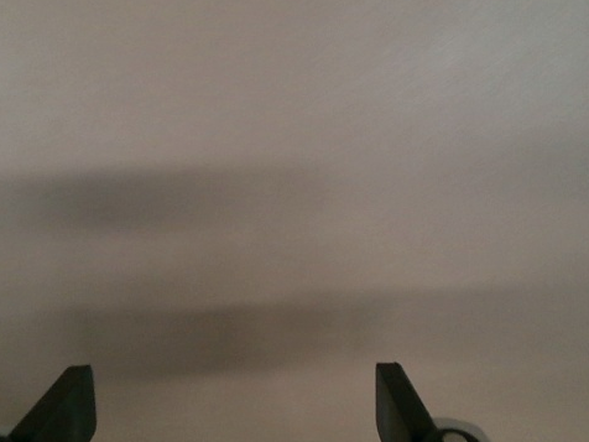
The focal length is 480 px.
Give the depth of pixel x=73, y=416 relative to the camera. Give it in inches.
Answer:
Depth: 5.2 inches.
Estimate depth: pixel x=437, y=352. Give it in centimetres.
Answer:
Its depth is about 25.0 centimetres.
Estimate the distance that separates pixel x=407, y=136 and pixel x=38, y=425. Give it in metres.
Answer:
~0.187 metres
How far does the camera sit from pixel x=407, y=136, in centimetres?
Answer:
23.0 centimetres, roughly.
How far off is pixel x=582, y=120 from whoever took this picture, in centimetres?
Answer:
It's roughly 22.9 centimetres from the lens.
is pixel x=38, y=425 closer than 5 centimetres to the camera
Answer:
No.
